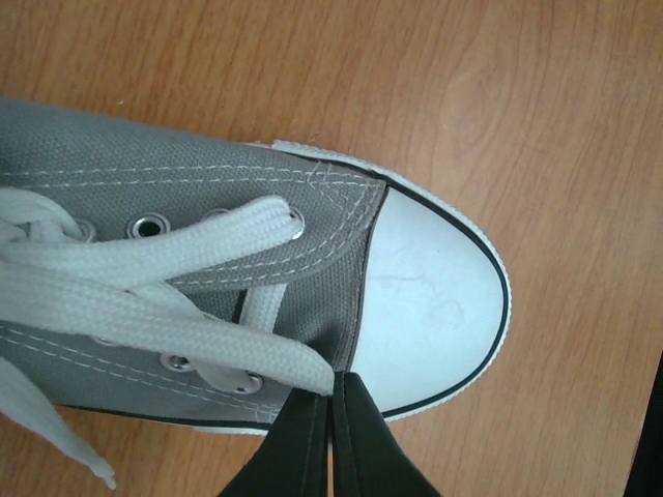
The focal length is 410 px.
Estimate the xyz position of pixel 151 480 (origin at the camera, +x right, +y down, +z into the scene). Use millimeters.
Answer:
(-61, 79, 138)

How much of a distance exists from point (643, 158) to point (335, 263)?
6.50 inches

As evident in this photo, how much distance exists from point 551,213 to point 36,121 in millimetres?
179

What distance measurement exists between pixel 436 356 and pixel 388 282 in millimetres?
27

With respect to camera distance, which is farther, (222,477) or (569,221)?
(569,221)

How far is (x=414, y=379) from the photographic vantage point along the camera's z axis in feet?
0.38

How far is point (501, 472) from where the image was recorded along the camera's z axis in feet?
0.57

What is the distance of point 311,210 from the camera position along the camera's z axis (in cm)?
10.2

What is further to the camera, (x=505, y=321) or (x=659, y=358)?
(x=659, y=358)

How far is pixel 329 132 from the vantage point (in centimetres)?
14.5

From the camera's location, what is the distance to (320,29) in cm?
14.2

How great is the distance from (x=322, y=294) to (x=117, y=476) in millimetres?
100

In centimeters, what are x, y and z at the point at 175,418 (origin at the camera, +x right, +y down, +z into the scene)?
(-4.2, 4.6, 11.0)

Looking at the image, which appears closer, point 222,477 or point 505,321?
point 505,321

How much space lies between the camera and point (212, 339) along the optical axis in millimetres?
80

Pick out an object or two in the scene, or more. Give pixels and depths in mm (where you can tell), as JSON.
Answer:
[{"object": "white lace", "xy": [188, 331]}, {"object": "white toe cap", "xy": [435, 300], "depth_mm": 110}]

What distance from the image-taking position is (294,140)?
14.2 centimetres

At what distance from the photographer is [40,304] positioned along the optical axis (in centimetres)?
7.1
